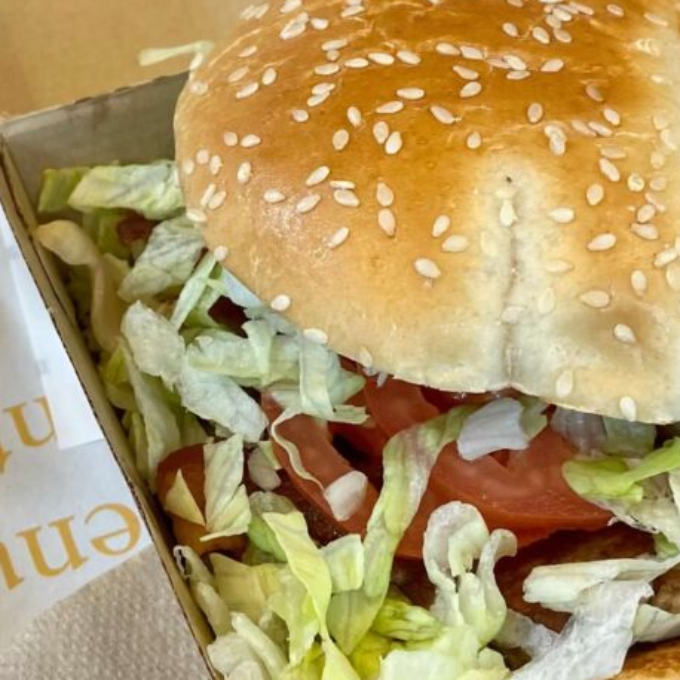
Prompt: Let me know the depth of the top bun at (590, 183).
Response: Looks like 256 mm.

Prompt: Depth of the tomato slice at (484, 477) from the viewer?
Response: Around 276 mm.

Prompt: Not the pixel distance, the real one: how far is the tomato slice at (484, 477) from the top bun at (590, 183)?
Response: About 48 mm.

